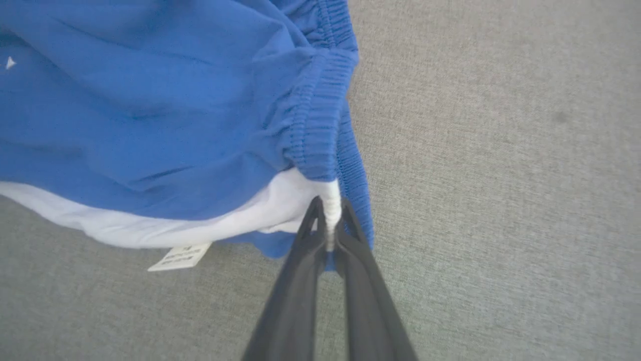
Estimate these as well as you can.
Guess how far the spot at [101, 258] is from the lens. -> Looks like 14.0cm.
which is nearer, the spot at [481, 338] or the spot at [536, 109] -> The spot at [481, 338] is nearer the lens.
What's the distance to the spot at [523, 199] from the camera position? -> 14.2cm or so.
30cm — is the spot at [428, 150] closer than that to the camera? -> Yes.
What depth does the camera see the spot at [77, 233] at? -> 14.4cm, roughly.
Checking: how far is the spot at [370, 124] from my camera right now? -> Roughly 15.6cm.
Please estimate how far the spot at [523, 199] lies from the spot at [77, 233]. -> roughly 26.6cm
